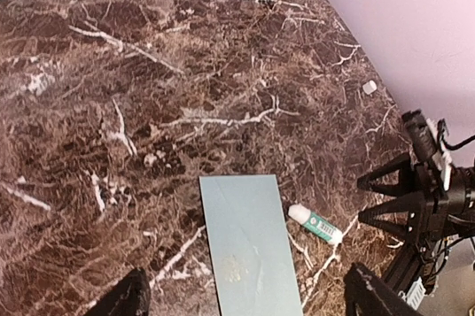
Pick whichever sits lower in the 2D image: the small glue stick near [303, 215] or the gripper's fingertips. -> The gripper's fingertips.
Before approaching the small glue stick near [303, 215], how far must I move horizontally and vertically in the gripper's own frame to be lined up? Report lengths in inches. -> Right 3.0 inches, down 6.9 inches.
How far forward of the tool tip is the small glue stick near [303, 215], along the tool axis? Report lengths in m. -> 0.232 meters.
